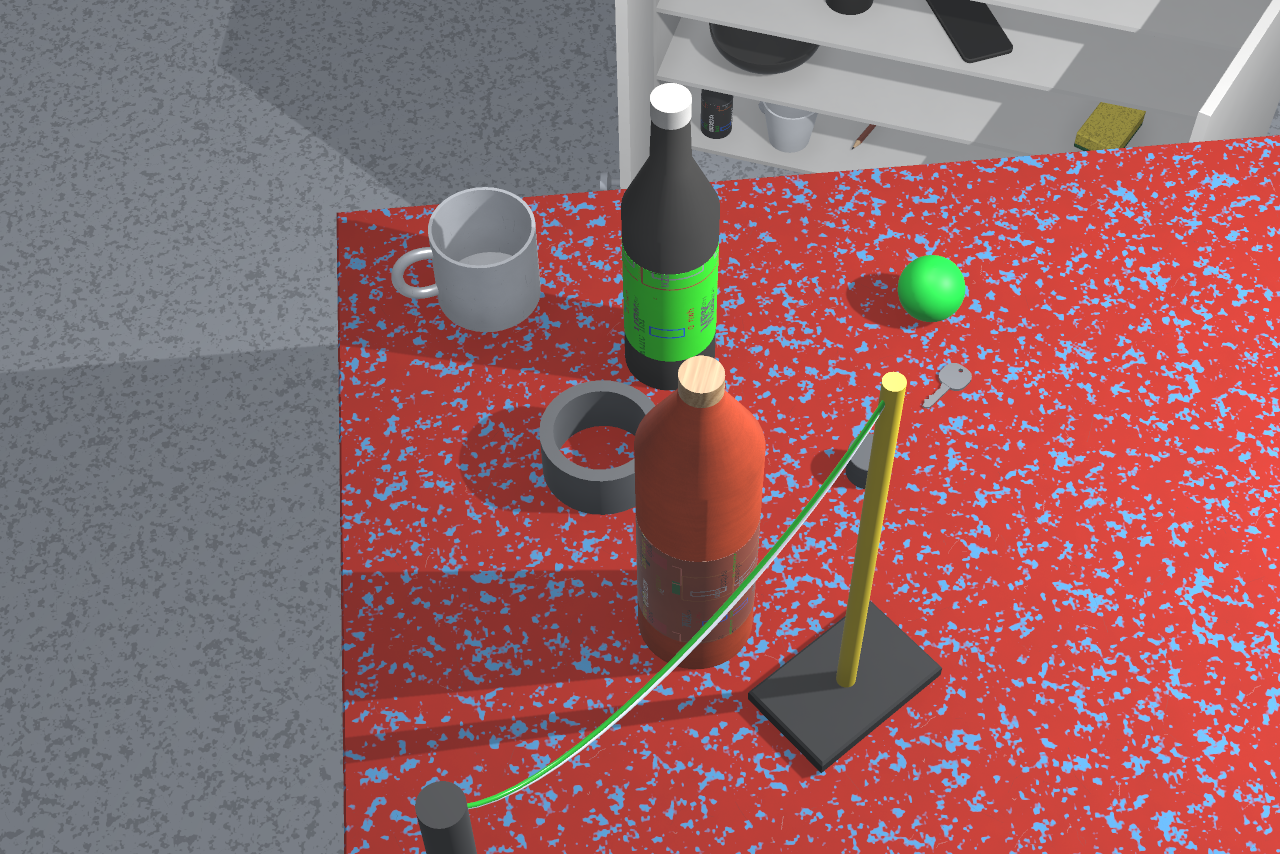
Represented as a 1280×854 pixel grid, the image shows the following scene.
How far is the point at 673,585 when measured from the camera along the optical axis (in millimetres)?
1351

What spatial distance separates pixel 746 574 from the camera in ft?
4.477

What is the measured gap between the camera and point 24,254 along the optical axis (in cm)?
289.5

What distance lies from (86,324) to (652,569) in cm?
169.5

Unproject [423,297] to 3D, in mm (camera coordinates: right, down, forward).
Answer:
(-184, -110, 1631)

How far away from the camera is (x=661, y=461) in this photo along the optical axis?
1254mm

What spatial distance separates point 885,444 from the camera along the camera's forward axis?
116.2cm

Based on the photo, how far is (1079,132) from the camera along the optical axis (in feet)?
9.128

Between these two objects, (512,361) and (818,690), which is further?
(512,361)

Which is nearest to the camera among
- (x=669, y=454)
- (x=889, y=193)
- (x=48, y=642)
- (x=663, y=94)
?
(x=669, y=454)

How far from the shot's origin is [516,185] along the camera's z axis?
2.966m

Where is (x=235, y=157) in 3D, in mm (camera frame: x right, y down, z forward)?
(-634, -423, 3007)

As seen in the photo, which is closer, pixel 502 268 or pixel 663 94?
pixel 663 94

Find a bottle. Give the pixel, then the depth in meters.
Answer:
(669, 249), 1.450 meters

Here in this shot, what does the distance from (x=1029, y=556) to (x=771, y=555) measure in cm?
40.5

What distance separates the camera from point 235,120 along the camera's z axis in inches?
120.21

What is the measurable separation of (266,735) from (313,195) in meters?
0.918

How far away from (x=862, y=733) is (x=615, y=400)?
0.338 metres
